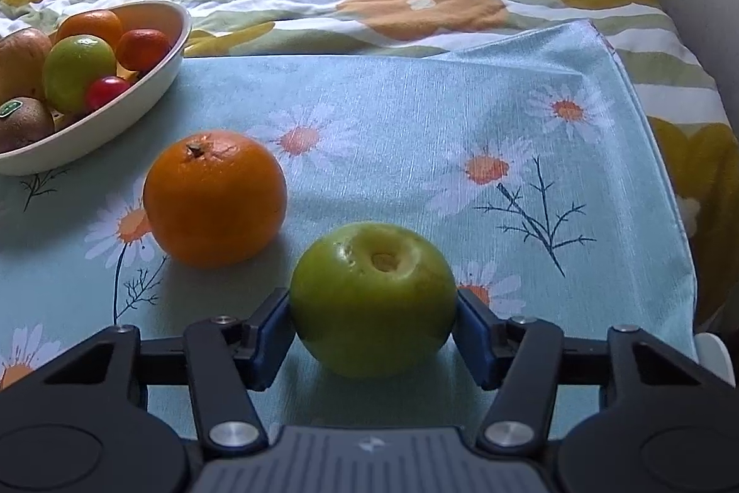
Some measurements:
> Could you tell me the width of the green apple?
A grasp on the green apple requires a jaw opening of about 47 mm.
> Length of the straight line joining the large orange @ column 215, row 198 and the green apple @ column 373, row 298?
Measured point to point, the large orange and the green apple are 79 mm apart.
> In terms of distance to the camera, which is greater: the large orange or the green apple?
Between the large orange and the green apple, the more distant from the lens is the large orange.
